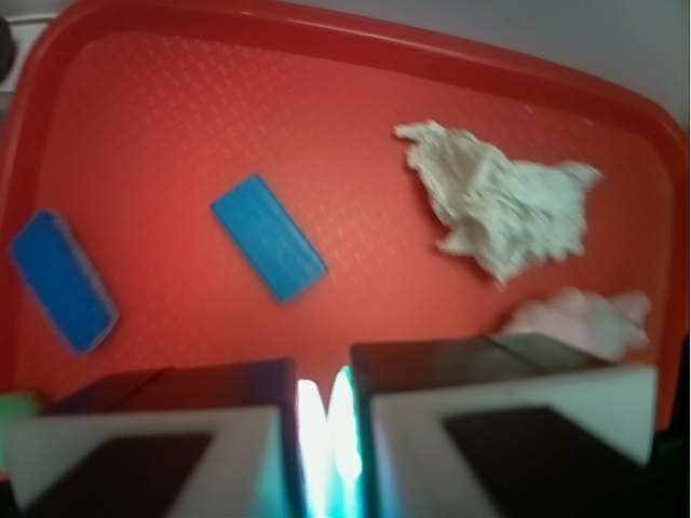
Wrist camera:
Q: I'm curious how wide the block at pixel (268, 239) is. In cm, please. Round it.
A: ~3 cm
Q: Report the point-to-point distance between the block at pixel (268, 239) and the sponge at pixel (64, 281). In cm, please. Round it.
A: ~10 cm
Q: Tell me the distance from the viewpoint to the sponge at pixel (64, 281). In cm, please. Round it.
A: ~17 cm
